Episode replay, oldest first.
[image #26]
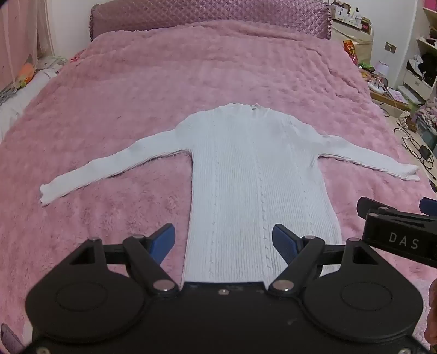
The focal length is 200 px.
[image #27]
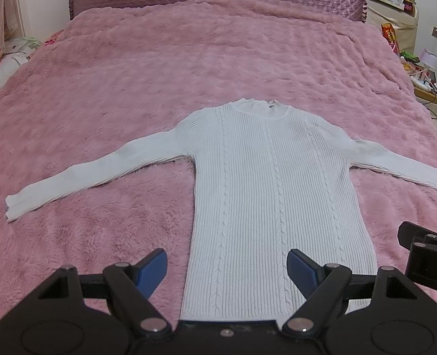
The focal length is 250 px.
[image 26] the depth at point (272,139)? Roughly 0.59 m from the viewpoint.
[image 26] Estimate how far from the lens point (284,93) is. Approximately 0.82 m.
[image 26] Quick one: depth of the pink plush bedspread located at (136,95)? Estimated at 0.76 m.
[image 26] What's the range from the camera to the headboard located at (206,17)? Maybe 1.25 m.
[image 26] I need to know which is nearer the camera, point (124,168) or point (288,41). Looks like point (124,168).
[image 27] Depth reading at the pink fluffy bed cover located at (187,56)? 1.00 m from the camera.
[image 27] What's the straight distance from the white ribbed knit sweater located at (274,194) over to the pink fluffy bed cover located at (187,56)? Roughly 0.80 m in a straight line.
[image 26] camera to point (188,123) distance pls About 0.62 m.
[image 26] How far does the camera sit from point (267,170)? I'd say 0.50 m.
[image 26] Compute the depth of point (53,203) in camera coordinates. Close to 0.39 m.
